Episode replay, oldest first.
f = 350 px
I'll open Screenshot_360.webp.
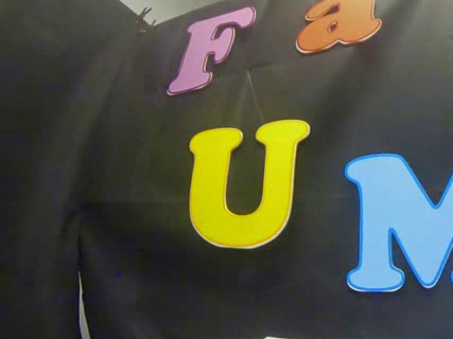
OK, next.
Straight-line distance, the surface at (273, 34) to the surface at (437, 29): 16.4 inches.
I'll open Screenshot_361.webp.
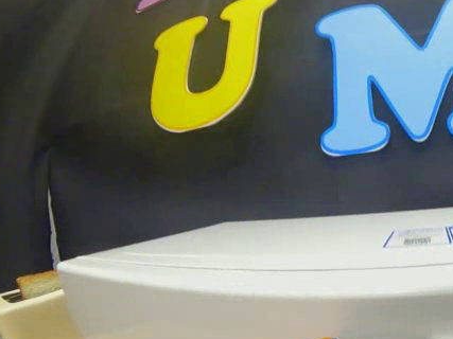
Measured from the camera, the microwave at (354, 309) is 4.9 inches away.
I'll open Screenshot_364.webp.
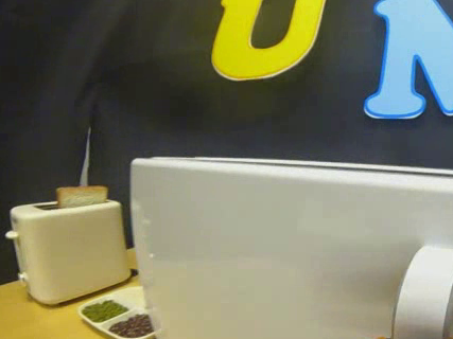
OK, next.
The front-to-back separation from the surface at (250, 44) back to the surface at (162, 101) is 5.2 inches.
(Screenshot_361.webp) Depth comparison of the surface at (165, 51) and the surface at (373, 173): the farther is the surface at (165, 51).
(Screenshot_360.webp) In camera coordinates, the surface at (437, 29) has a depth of 24.2 inches.
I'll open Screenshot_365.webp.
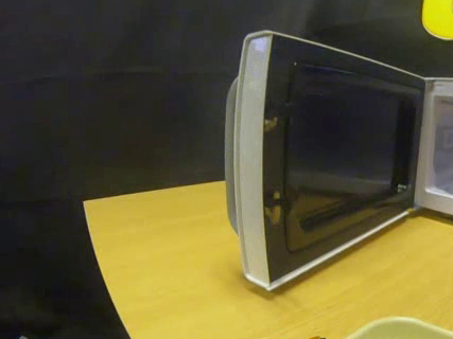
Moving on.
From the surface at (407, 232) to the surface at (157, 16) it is 36.2 inches.
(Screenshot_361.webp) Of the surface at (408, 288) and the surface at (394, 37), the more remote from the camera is the surface at (394, 37).
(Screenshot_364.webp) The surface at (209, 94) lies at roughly 29.8 inches from the camera.
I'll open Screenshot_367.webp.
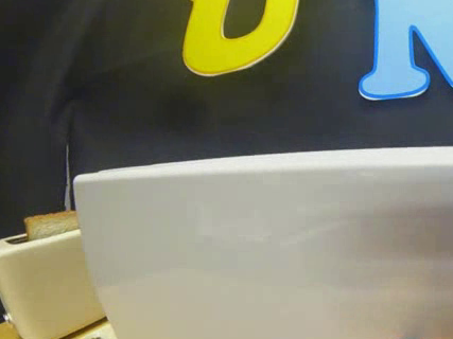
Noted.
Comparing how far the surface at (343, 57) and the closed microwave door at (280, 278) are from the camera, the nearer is the closed microwave door at (280, 278).
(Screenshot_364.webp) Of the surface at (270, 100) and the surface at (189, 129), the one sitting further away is the surface at (189, 129).
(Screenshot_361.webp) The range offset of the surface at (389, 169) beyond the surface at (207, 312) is 10.6 inches.
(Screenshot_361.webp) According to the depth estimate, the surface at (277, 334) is 5.6 inches from the camera.
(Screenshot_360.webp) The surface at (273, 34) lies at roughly 34.0 inches from the camera.
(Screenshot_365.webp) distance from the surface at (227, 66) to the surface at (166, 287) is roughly 33.3 inches
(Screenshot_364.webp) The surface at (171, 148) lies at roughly 32.0 inches from the camera.
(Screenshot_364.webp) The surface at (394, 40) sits 20.4 inches from the camera.
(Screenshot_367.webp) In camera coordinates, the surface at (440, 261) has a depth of 4.1 inches.
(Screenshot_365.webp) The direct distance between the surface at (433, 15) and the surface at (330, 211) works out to 30.9 inches.
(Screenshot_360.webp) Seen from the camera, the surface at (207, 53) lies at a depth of 37.9 inches.
